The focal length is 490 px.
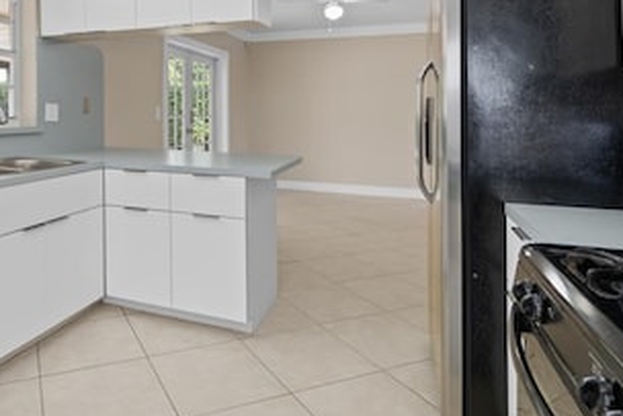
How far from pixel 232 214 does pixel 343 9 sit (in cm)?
402

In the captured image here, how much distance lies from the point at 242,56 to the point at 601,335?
711 cm

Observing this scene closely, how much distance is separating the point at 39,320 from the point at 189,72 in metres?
4.46

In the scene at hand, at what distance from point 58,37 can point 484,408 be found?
10.1ft

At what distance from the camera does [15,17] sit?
2.83m

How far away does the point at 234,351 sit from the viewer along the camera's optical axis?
2.50m

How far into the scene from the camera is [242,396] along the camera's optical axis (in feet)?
6.97

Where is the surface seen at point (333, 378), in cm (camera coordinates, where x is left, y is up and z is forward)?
(-5, -74, 236)

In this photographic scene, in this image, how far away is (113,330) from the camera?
2.56 metres

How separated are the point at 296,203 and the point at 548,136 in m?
5.04

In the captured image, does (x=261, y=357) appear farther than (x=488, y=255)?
Yes

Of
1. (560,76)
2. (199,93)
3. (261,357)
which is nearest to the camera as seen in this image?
(560,76)

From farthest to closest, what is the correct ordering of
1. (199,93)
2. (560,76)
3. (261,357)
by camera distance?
1. (199,93)
2. (261,357)
3. (560,76)

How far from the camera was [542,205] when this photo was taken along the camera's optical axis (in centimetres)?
182

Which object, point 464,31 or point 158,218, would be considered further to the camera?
point 158,218

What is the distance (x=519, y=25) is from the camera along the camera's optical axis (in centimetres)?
175

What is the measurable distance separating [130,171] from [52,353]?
101cm

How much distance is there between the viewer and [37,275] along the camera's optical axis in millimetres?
2195

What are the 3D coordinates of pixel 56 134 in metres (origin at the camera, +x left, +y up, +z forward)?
(1.79, 0.51, 3.11)

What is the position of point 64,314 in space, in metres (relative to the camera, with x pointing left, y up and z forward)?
(1.29, -0.56, 2.42)

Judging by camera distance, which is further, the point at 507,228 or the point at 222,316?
the point at 222,316

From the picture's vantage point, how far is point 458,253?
1.88 metres

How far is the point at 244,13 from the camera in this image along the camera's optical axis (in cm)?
273
